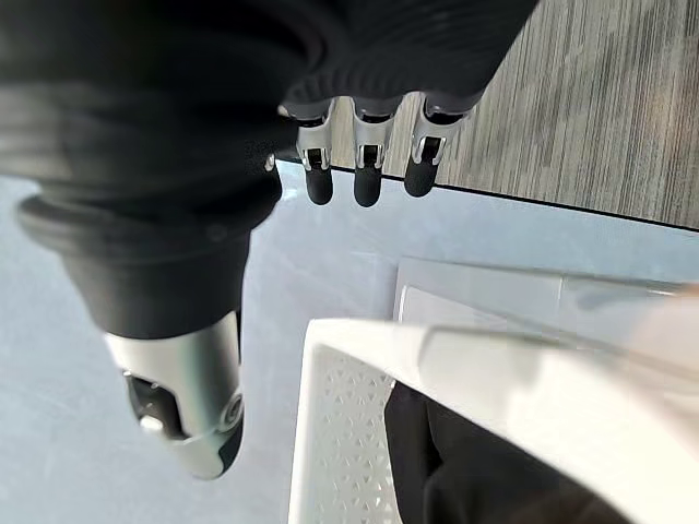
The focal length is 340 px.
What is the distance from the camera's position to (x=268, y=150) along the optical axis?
2.51 inches

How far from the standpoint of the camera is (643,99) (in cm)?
92.6

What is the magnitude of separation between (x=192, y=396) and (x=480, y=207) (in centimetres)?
51.7

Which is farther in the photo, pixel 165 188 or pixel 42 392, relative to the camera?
pixel 42 392

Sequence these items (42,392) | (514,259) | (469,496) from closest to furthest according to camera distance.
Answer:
(469,496) → (42,392) → (514,259)

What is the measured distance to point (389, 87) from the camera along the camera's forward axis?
0.266 ft

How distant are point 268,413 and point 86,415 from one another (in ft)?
0.705

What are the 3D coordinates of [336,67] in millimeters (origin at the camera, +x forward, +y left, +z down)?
(69, -1, -42)

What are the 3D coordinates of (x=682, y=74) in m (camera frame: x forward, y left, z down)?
(0.841, -0.871, -0.509)

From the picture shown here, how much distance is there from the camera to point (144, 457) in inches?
16.98

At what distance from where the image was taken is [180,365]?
2.66 inches

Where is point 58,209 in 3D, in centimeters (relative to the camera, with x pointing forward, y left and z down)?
(4.8, 3.8, -1.0)

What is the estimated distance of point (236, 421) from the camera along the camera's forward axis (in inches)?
3.67

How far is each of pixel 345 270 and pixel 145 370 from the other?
42.1cm

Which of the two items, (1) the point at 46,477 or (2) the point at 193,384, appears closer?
(2) the point at 193,384

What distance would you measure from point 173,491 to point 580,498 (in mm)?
476

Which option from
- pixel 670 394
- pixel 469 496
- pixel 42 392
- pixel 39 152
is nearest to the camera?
pixel 39 152

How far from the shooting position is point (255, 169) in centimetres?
6.2

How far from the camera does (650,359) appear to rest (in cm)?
17.7

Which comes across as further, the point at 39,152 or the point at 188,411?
the point at 188,411

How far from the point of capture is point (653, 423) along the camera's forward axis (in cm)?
9.1

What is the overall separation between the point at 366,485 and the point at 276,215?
33.2 centimetres

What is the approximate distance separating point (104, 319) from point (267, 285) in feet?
1.315
